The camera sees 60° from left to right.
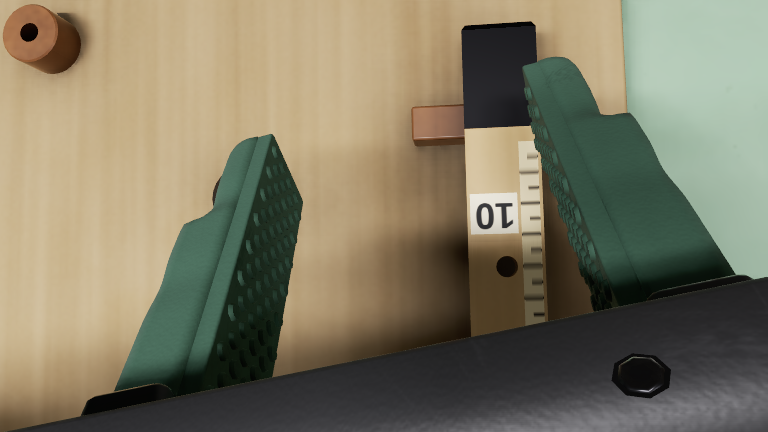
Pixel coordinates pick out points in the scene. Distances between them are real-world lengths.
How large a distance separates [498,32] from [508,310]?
0.296ft

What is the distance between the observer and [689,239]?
0.086 m

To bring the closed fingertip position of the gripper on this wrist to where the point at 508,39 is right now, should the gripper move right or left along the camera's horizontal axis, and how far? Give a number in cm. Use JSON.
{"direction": "right", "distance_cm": 3.6}

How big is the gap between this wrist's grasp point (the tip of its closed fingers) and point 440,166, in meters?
0.090

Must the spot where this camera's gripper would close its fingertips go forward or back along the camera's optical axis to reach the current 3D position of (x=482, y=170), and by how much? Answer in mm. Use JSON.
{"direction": "forward", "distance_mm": 65}

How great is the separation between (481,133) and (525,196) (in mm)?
25

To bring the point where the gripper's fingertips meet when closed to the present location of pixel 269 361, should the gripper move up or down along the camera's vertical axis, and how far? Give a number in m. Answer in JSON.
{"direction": "down", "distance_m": 0.043}

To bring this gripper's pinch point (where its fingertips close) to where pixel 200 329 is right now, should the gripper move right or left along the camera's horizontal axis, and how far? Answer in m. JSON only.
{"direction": "left", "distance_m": 0.033}

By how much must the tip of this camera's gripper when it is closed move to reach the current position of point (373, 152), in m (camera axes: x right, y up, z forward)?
(-0.009, 0.005, 0.092)

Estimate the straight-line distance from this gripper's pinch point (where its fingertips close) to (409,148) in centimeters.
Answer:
9.1

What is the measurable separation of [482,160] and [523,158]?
0.043 feet

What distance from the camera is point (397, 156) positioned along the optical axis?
9.56 inches

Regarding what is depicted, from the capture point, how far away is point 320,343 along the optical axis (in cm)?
24.0

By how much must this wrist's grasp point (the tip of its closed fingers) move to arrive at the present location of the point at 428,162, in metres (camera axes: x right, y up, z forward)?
(0.011, 0.002, 0.090)

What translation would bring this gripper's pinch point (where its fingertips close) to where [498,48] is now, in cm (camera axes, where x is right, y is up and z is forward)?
(3.3, 3.7, 6.8)

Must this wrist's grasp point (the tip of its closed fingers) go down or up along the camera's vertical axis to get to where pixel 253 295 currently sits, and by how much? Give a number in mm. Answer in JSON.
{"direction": "down", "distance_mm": 31}

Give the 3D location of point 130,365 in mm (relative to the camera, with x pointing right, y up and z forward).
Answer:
(-37, -22, 99)

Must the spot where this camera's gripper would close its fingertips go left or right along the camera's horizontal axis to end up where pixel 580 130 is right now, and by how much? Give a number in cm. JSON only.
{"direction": "right", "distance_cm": 2.8}

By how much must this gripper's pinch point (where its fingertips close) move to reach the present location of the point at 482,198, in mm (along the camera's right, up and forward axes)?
(27, -12, 64)

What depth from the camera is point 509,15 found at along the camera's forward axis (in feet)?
0.795
